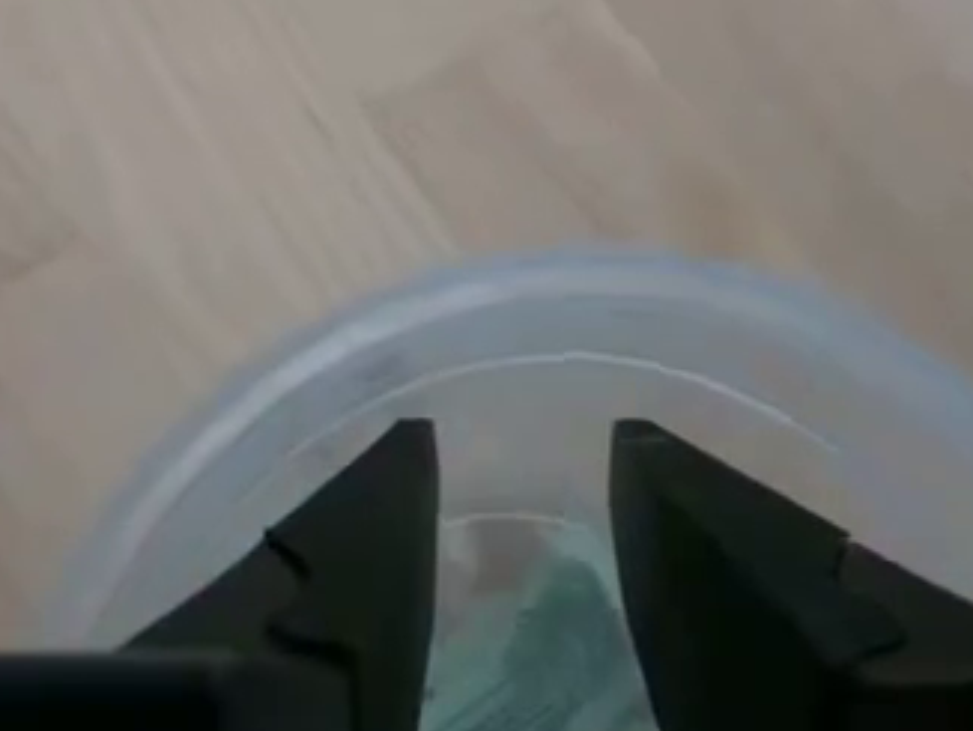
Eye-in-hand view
the green-and-white packet at x=517, y=675 approach depth from fingertips	0.01 meters
